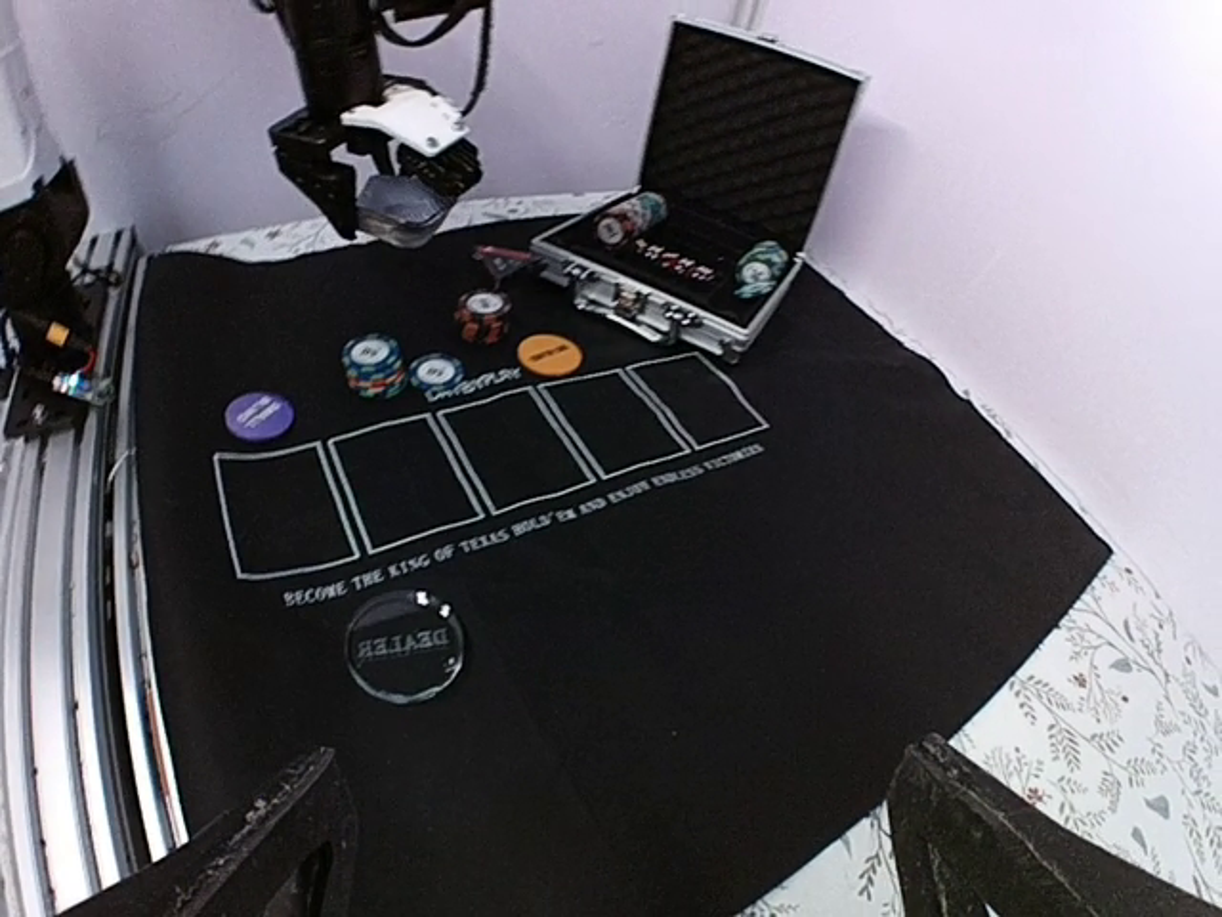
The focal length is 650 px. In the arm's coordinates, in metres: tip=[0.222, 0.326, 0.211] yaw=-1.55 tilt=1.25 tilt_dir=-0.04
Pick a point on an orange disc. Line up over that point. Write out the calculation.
Orange disc: pixel (548, 354)
Where the gripper would land: (533, 910)
Error right in the image ≈ -0.013 m (as if seen from straight overhead; perspective puts the point's pixel right of the landing spot)
Error up in the image ≈ 0.378 m
Image right, in the arm's axes = (cos(yaw), sin(yaw)) = (cos(-1.55), sin(-1.55)) = (0.021, -1.000)
Image up, in the arm's axes = (-sin(yaw), cos(yaw)) = (1.000, 0.021)
Move = error right * image right + error up * image up = -0.013 * (0.021, -1.000) + 0.378 * (1.000, 0.021) = (0.378, 0.021) m
New position = tip + move = (0.222, 0.326) + (0.378, 0.021) = (0.600, 0.347) m
Length of the move = sqrt(0.378^2 + 0.021^2) = 0.379 m
Already lined up (within 0.02 m)? 0.379 >= 0.02, so no
